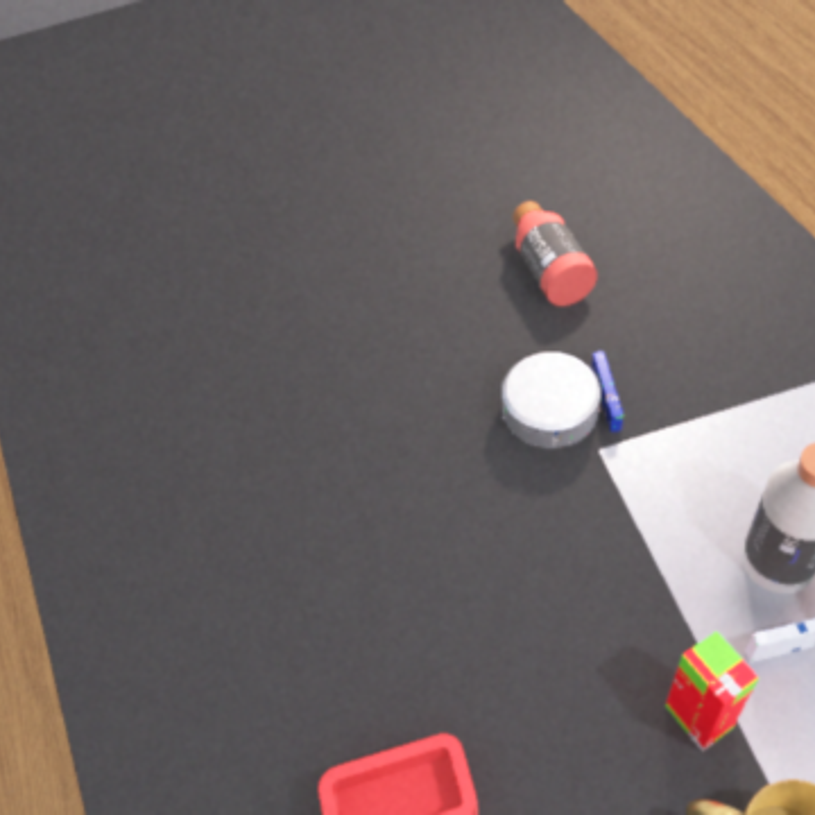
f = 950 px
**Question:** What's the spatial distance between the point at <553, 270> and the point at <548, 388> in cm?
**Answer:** 13.3 cm

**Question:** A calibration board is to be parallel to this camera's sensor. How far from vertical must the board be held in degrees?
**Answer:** 52 degrees

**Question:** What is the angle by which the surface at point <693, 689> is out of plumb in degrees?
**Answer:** 1 degree

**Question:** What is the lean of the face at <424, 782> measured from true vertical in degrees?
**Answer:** 90 degrees

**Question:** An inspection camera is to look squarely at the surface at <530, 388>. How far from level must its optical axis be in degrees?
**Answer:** 90 degrees

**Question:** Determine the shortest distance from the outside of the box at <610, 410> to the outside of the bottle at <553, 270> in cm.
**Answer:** 8.3 cm

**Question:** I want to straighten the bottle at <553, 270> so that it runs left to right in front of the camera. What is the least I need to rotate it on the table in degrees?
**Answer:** 71 degrees

